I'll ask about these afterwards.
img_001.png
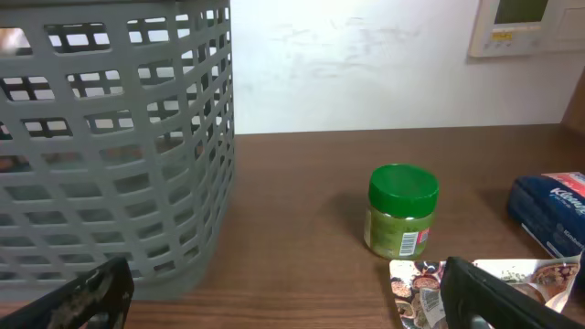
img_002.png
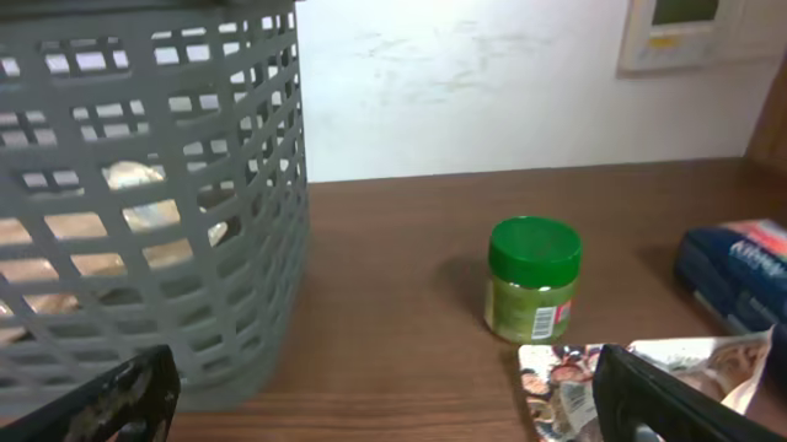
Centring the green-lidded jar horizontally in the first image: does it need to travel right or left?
left
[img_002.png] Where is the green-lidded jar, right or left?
right
